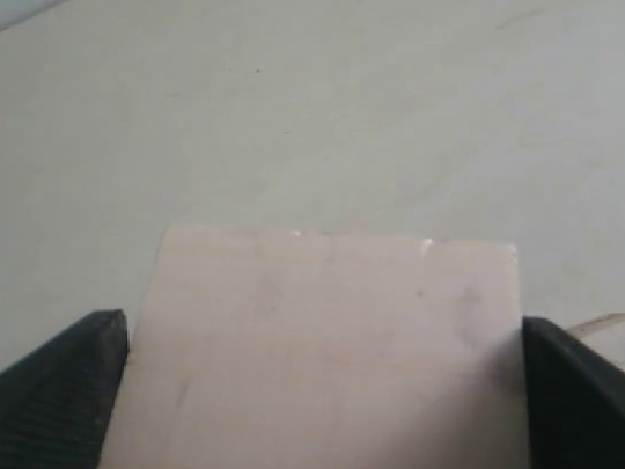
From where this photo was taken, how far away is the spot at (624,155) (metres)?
Looks like 0.305 metres.

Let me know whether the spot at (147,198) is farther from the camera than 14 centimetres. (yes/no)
yes

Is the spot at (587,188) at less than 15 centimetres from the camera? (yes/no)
no

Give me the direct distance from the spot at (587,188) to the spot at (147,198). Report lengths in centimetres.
I get 23.5 centimetres.

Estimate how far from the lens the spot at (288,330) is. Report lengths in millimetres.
The spot at (288,330) sits about 104 millimetres away.

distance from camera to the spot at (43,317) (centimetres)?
The spot at (43,317) sits about 29.6 centimetres away.

